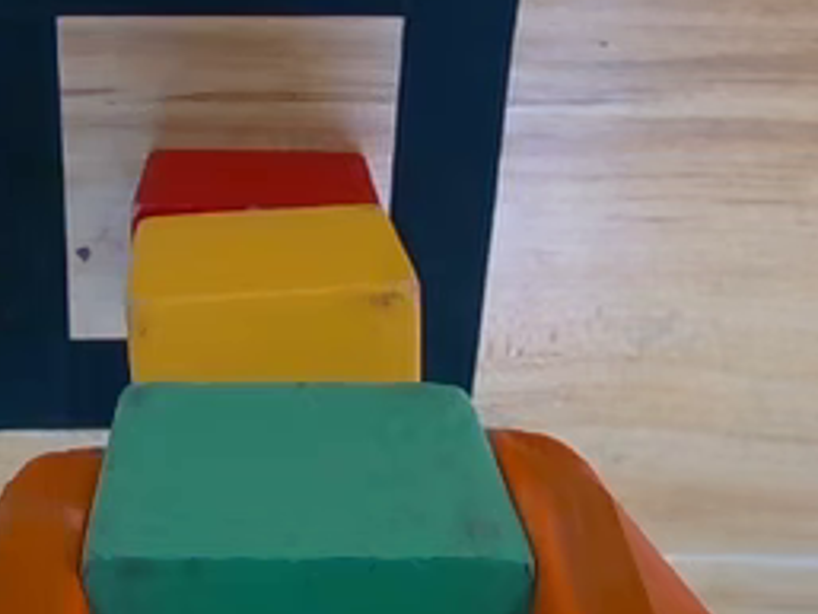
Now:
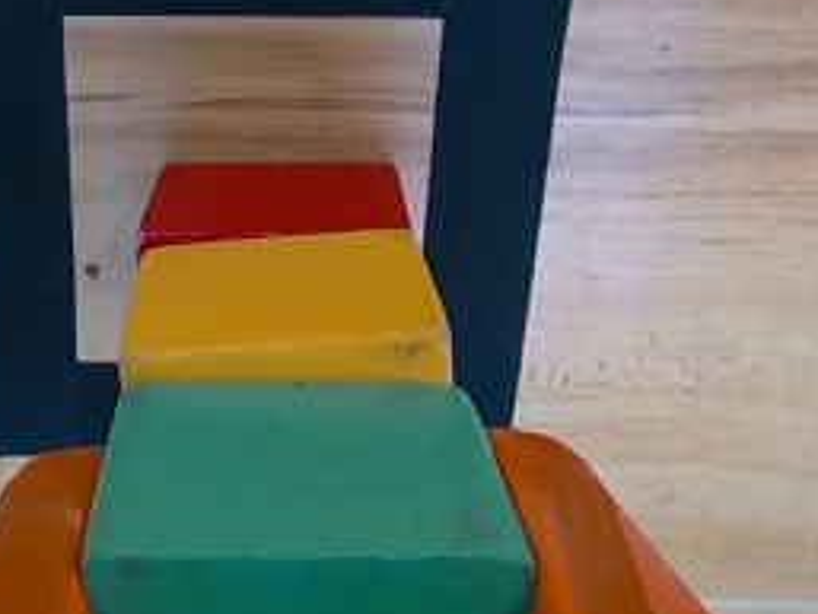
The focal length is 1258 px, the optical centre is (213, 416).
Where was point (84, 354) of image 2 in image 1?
[76, 332]
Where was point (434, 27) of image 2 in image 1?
[396, 25]
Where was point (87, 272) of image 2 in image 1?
[79, 254]
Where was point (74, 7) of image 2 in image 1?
[67, 9]
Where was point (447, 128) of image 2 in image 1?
[409, 117]
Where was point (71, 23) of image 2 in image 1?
[64, 23]
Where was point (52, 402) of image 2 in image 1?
[46, 377]
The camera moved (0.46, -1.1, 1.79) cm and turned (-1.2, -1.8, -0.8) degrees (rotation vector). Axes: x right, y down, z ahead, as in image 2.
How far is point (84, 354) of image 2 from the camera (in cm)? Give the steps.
Same point in image 1: (76, 332)
Lens distortion: small
Corrected for the turn = (76, 332) rotated by (1.2, 1.8, 0.8) degrees = (117, 304)
Parallax in y = 304 - 354 = -50 px
Pixels from centre = 304 - 416 = -112 px
Depth = (focal length · move down - pixels from centre · move ahead) / parallax = (1258 · (-1.1) - (-112) · 1.79) / (-50) = (-1383.8 - (-200.48)) / (-50) = -1183.32 / (-50) = 23.7 cm
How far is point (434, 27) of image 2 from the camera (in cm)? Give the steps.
Same point in image 1: (396, 25)
Lens distortion: small
Corrected for the turn = (396, 25) rotated by (1.2, 1.8, 0.8) degrees = (444, -3)
Parallax in y = -3 - 27 = -30 px
Pixels from centre = -3 - 416 = -419 px
Depth = (focal length · move down - pixels from centre · move ahead) / parallax = (1258 · (-1.1) - (-419) · 1.79) / (-30) = (-1383.8 - (-750.01)) / (-30) = -633.79 / (-30) = 21.1 cm
